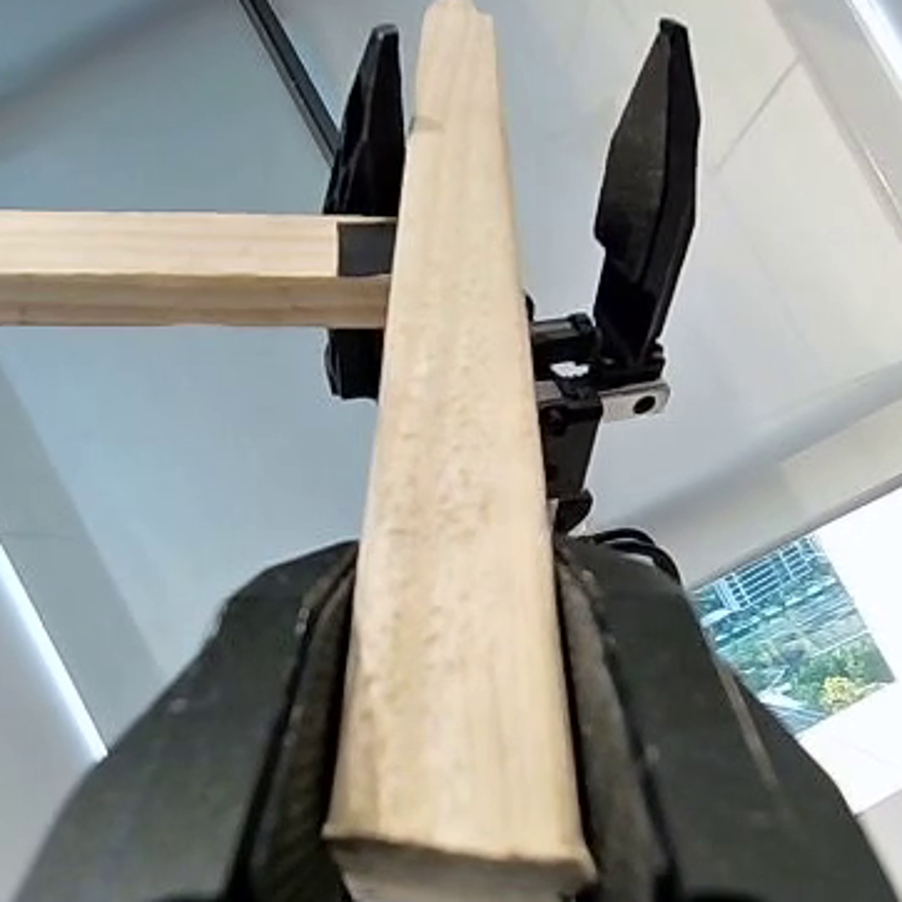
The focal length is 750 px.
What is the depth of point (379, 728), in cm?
7.1
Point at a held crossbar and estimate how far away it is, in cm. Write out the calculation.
Pixel: (33, 272)
Edges: (25, 324), (26, 212)
Apparent span = √((26 - 25)² + (324 - 212)²) = 112 px
Real span ≈ 2.3 cm
Distance from the camera = focal length · real span / apparent span = 750 · 2.3 / 112 = 15.4 cm
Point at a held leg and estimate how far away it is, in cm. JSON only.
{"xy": [449, 494], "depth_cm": 8.7}
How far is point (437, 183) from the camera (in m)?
0.14
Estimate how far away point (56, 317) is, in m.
0.15
